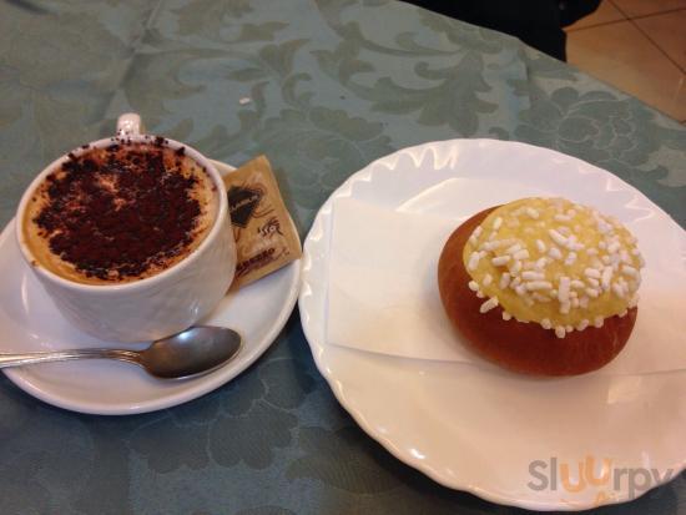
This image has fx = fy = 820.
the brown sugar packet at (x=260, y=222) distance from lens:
409 mm
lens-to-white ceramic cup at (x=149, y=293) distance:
346 mm
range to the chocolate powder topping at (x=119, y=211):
372 mm
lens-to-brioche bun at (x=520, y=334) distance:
358 mm
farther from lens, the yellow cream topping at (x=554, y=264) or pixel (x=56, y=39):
pixel (x=56, y=39)
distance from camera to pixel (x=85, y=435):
357 mm
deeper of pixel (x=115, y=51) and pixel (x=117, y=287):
pixel (x=115, y=51)
